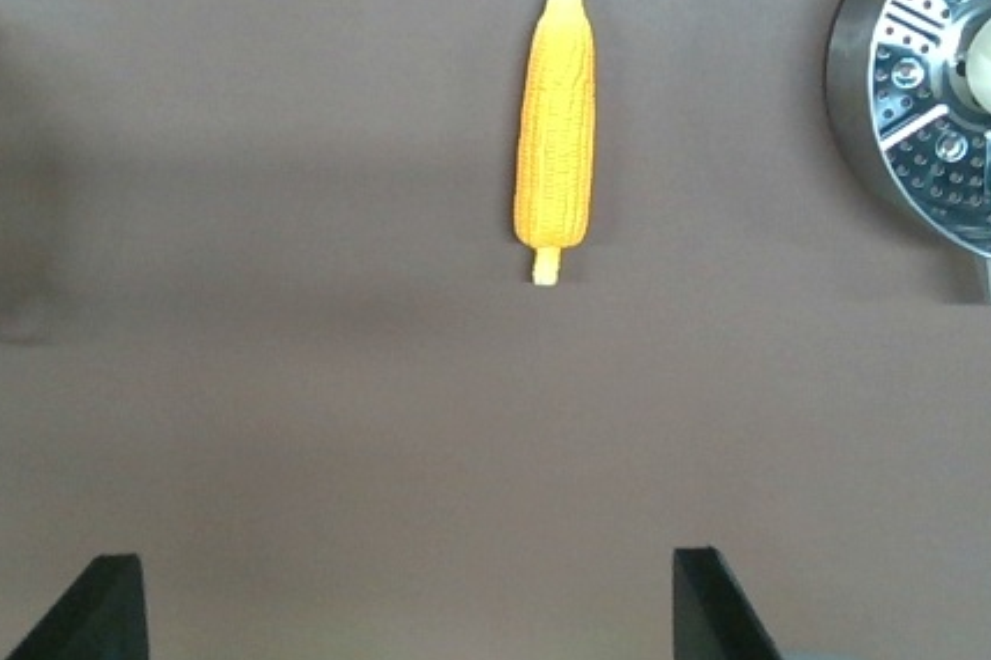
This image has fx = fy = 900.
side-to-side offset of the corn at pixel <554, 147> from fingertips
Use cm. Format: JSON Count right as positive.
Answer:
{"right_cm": 6.9}
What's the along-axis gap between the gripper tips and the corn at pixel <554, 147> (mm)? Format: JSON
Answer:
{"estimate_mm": 426}
